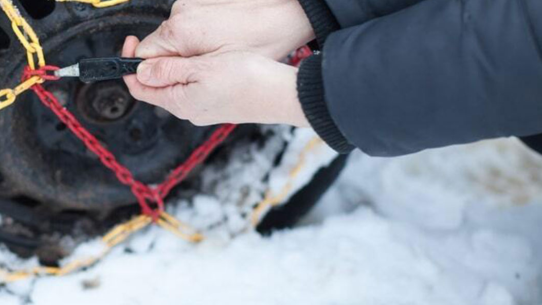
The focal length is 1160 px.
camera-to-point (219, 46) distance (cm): 108.3
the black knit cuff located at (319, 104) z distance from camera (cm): 101.7
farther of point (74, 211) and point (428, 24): point (74, 211)
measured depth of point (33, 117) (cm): 125.3
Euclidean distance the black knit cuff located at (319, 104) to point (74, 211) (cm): 41.9
